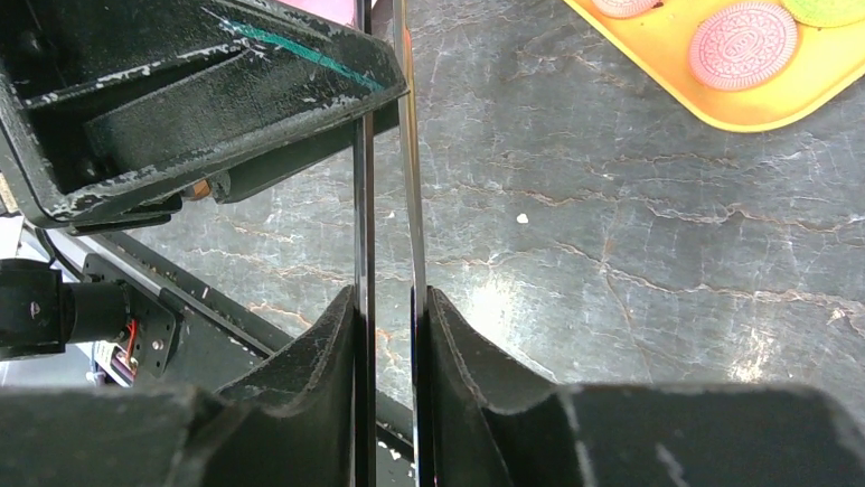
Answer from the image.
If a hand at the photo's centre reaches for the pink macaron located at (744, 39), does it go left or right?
right
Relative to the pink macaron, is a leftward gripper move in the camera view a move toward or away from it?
away from
